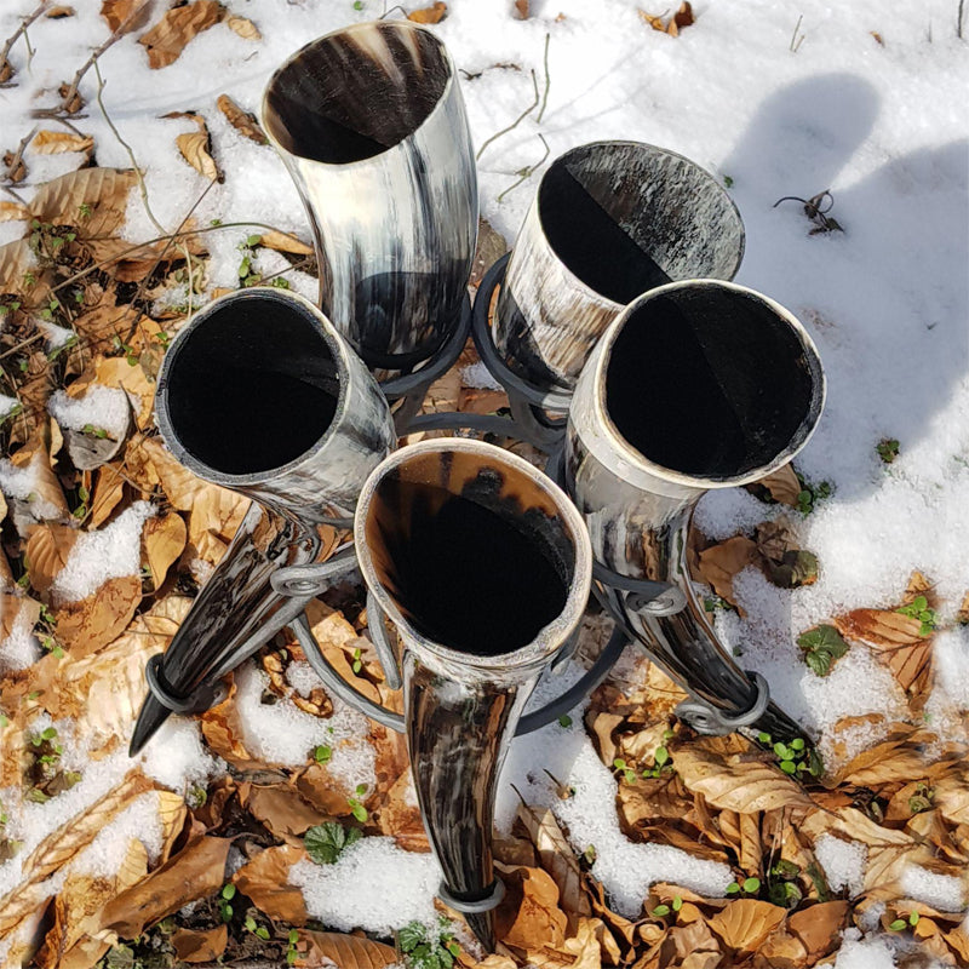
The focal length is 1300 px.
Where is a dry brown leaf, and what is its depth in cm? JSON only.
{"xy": [738, 781], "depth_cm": 56.4}
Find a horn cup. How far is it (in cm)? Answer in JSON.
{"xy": [470, 628], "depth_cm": 43.8}
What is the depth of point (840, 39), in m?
0.756
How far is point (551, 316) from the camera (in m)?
0.443
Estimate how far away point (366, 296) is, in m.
0.457
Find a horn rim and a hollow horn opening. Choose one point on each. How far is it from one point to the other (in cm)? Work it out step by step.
Horn rim: at (659, 470), depth ≈ 39.6 cm
Hollow horn opening: at (470, 550), depth ≈ 43.9 cm
Difference in the image plane ≈ 6.4 cm
Depth difference = 43.9 - 39.6 = 4.3 cm
Total distance = √(difference in the image plane² + depth difference²) = √(6.4² + 4.3²) = 7.7 cm
